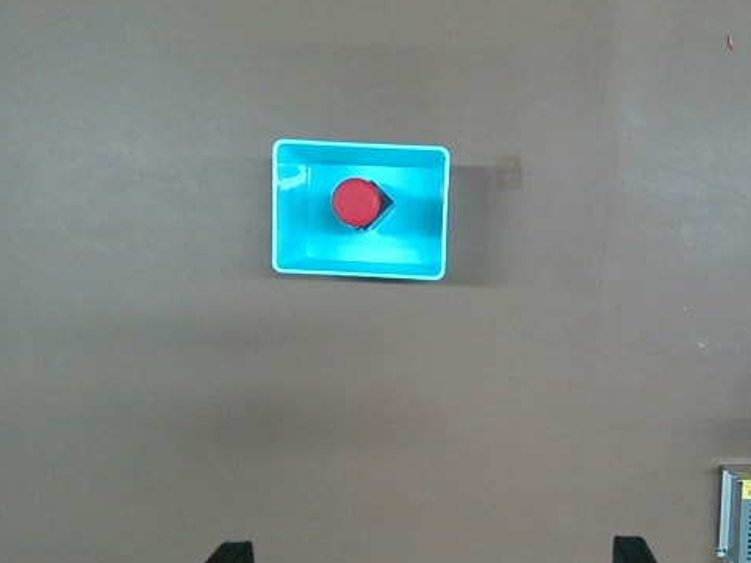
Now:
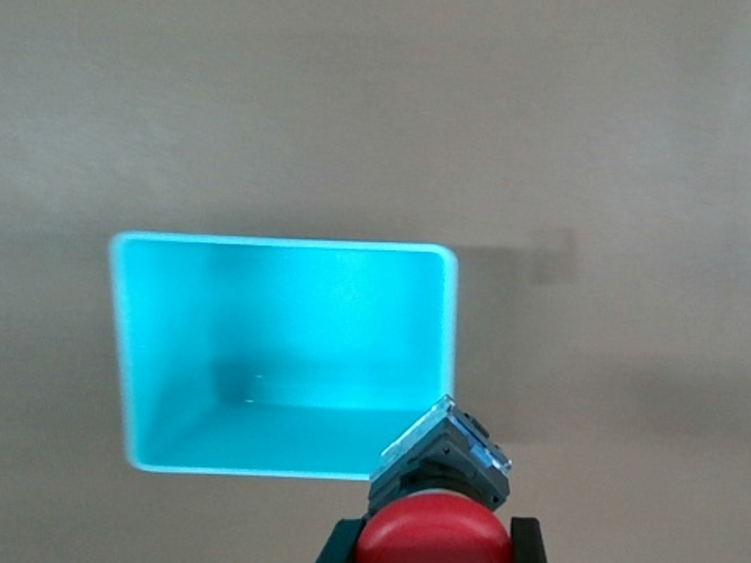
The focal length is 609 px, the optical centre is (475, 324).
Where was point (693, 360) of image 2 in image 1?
[593, 235]
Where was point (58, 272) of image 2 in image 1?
[224, 178]
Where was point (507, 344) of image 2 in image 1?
[483, 224]
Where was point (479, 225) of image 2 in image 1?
[467, 152]
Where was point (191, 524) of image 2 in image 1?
[289, 338]
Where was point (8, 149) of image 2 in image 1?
[203, 107]
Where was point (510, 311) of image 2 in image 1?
[484, 204]
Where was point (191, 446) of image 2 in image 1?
[302, 267]
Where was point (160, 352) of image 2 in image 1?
[291, 208]
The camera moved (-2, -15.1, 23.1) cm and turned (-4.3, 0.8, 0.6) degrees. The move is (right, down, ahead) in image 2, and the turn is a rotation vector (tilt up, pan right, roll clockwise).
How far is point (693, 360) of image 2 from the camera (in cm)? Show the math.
Same point in image 1: (593, 235)
Lens distortion: small
Without the rotation = (593, 235) rotated by (4.3, -0.8, -0.6) degrees = (585, 187)
Disparity in y = 187 - 360 = -173 px
Pixels from centre = 187 - 324 = -137 px
Depth = (focal length * move down - pixels from centre * move ahead) / disparity = (609 * (-15.1) - (-137) * 23.1) / (-173) = (-9195.9 - (-3164.7)) / (-173) = -6031.2 / (-173) = 34.9 cm
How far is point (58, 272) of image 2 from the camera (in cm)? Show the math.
Same point in image 1: (224, 178)
Lens distortion: small
Without the rotation = (224, 178) rotated by (4.3, -0.8, -0.6) degrees = (207, 130)
Disparity in x = 207 - 58 = 149 px
Pixels from centre = 207 - 475 = -268 px
Depth = (focal length * move right - pixels from centre * move ahead) / disparity = (609 * (-2) - (-268) * 23.1) / 149 = (-1218 - (-6190.8)) / 149 = 4972.8 / 149 = 33.4 cm
